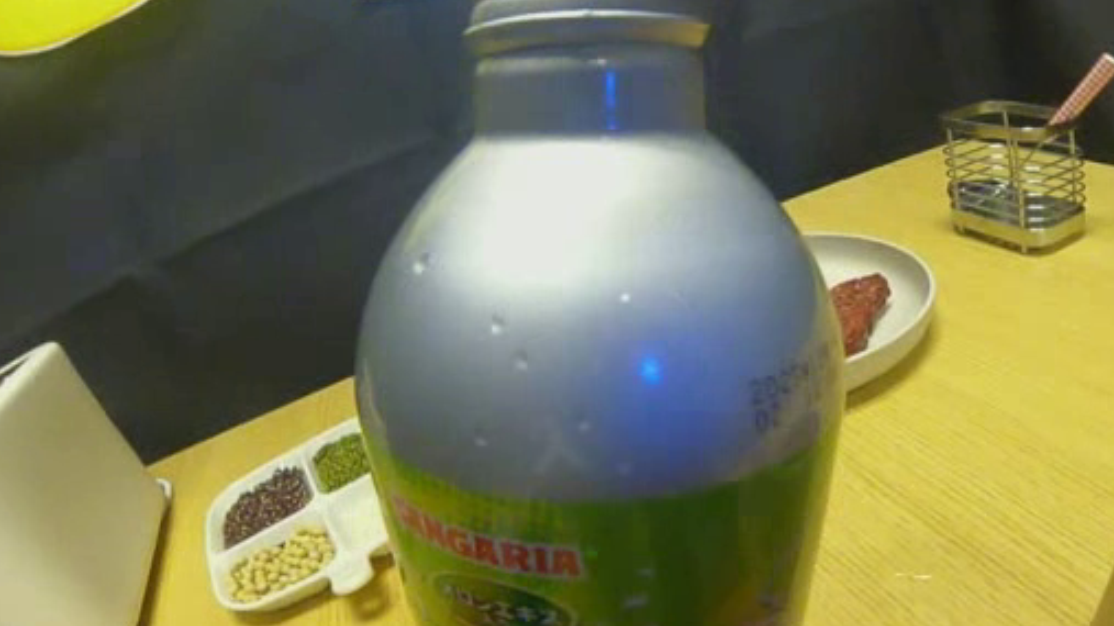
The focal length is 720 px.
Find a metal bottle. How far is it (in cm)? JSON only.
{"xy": [603, 343], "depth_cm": 7.1}
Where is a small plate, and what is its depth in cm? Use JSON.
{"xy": [855, 255], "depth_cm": 45.0}
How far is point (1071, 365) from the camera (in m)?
0.310
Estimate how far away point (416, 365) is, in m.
0.076
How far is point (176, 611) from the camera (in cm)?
31.1
